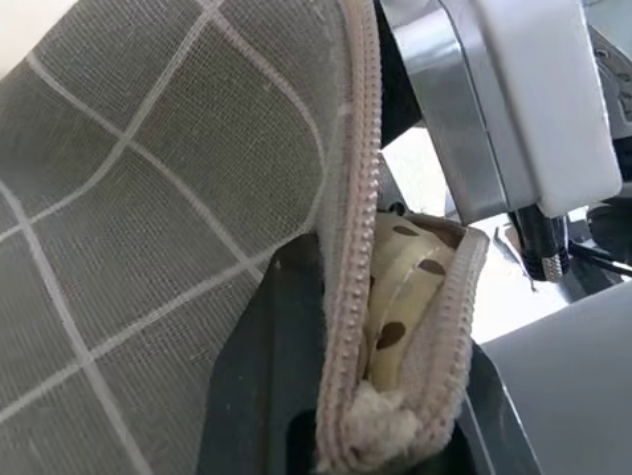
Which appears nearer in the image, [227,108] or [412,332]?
[412,332]

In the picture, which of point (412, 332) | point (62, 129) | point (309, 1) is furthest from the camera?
point (62, 129)

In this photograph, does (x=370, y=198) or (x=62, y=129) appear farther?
(x=62, y=129)

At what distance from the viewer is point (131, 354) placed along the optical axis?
0.318 feet

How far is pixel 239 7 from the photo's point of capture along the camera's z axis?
0.10m

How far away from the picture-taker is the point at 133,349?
9.7 centimetres

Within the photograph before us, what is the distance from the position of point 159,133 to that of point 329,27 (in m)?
0.05

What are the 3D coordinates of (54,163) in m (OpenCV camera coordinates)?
(-0.064, -0.018, 0.125)

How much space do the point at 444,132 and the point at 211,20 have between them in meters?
0.05

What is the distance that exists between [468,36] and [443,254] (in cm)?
3.5

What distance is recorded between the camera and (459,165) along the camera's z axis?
92 mm

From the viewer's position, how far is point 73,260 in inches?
4.44

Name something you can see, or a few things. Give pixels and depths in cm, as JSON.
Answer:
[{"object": "grey plaid pouch", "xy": [137, 258], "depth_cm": 10.8}]

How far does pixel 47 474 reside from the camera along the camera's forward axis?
9.4cm

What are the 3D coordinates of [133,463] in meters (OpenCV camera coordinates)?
(-0.031, 0.038, 0.087)

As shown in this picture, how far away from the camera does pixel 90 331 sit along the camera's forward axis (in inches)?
4.01

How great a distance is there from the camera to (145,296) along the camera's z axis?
0.10 metres
